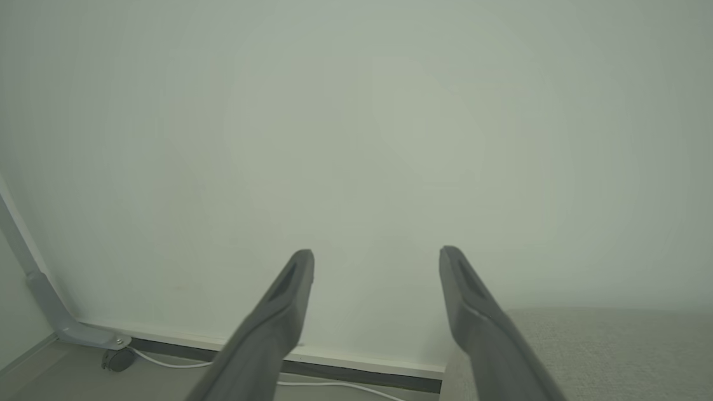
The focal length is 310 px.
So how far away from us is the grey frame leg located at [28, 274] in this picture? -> 744 millimetres
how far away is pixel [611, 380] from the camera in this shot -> 250 millimetres
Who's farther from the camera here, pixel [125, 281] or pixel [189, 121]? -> pixel [125, 281]
